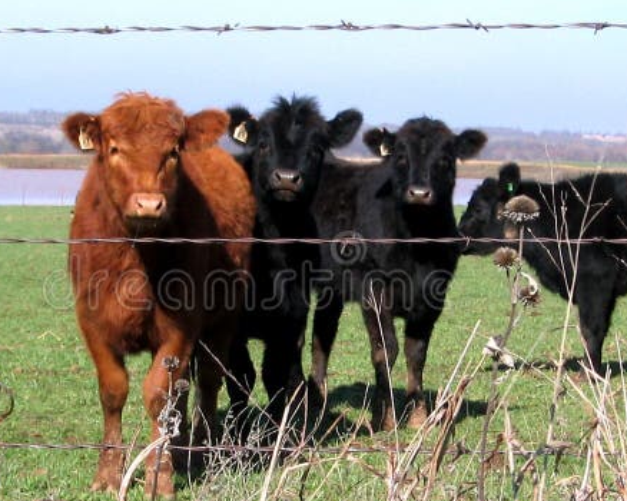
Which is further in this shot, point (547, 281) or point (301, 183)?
point (547, 281)

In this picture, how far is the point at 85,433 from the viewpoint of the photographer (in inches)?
307

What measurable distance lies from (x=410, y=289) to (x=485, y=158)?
1515 mm

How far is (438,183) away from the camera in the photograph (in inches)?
378

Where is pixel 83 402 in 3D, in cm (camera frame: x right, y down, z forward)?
(-158, 105, 883)

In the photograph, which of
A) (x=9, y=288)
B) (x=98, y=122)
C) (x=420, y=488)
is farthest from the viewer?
(x=9, y=288)

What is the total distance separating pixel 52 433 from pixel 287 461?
15.2 ft

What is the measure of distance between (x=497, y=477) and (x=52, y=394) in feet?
15.1

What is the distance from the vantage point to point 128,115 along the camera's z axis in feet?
20.8

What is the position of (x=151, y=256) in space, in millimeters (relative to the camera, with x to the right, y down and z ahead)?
(-811, 32, 6445)

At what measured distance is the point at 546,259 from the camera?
12.2m

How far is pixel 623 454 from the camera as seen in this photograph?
3042 mm

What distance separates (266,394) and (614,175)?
467cm

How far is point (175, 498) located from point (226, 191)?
2360mm

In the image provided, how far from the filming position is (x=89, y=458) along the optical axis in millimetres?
6901

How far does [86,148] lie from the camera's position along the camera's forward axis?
6439 millimetres

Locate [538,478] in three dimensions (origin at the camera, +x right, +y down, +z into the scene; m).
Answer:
(0.53, 0.54, 3.09)

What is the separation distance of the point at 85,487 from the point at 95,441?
1108 mm

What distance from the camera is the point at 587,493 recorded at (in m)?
2.99

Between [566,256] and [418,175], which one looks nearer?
[418,175]

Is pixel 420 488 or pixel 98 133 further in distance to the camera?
pixel 98 133

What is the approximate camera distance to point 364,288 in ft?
30.3

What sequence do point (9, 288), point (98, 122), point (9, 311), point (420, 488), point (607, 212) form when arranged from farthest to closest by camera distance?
point (9, 288)
point (9, 311)
point (607, 212)
point (98, 122)
point (420, 488)
